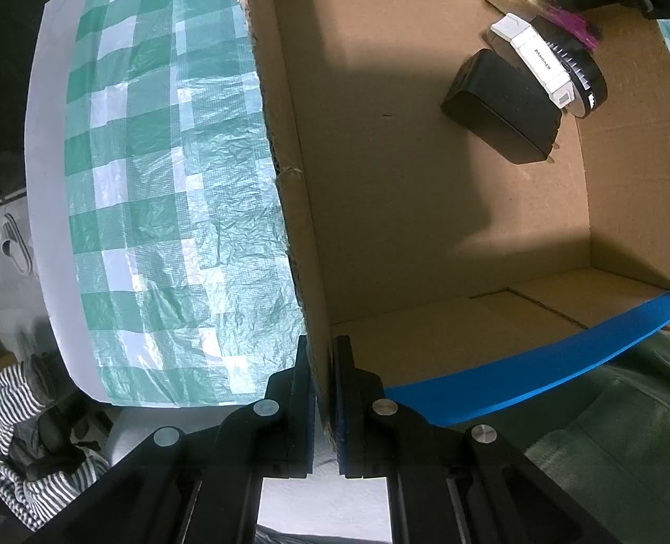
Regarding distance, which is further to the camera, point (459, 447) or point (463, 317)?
point (463, 317)

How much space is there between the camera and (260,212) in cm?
18.8

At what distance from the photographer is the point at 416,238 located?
0.193 m

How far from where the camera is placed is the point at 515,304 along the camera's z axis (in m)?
0.174

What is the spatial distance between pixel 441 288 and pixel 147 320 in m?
0.200

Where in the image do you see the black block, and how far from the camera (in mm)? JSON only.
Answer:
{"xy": [500, 107], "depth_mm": 140}

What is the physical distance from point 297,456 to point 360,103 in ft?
0.598

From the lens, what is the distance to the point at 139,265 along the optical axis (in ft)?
0.618

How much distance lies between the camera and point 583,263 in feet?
0.669

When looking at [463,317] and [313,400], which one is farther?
[463,317]

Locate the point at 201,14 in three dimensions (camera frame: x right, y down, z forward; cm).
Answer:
(-9.0, -17.8, 15.5)

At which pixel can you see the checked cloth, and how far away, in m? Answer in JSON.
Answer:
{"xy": [153, 170], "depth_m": 0.177}

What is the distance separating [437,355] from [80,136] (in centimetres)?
27.0

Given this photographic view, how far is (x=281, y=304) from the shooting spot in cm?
20.1

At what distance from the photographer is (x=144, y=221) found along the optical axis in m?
0.183

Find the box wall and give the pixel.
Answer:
(279,117)

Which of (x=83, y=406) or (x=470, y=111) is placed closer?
(x=470, y=111)

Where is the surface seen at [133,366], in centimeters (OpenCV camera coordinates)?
(-15.2, 7.4, 20.2)

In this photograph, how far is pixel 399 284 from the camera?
0.197 m

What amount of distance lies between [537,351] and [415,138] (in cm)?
13.8
